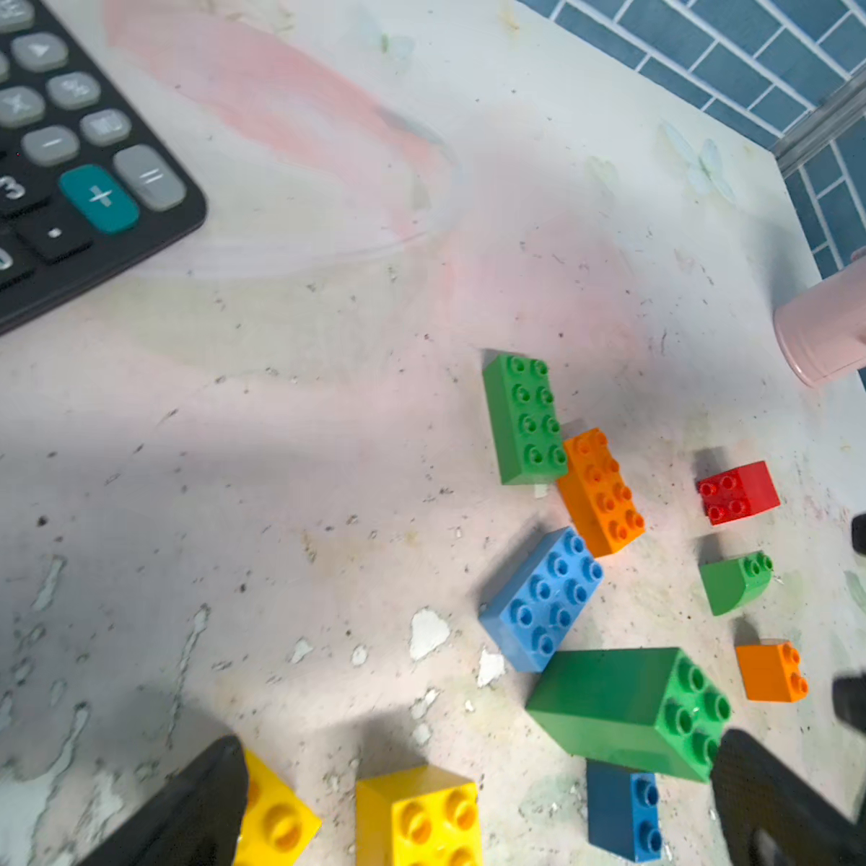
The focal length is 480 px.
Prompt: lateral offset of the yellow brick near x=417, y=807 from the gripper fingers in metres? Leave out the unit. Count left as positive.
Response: 0.020

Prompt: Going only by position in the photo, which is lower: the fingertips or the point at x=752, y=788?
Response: the point at x=752, y=788

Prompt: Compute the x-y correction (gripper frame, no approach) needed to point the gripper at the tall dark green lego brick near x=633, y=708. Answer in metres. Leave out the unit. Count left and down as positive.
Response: [-0.057, 0.068]

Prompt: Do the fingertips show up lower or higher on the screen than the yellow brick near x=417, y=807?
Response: higher

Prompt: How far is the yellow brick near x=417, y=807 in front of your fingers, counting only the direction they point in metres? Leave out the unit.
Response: 0.031

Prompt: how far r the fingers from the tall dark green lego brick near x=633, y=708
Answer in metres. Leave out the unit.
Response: 0.107

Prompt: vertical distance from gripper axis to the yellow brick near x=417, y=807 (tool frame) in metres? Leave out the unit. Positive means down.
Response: 0.075

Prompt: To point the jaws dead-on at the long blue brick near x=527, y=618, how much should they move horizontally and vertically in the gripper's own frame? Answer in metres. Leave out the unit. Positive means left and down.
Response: [-0.021, 0.068]

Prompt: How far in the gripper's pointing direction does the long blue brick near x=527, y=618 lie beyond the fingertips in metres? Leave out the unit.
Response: 0.103

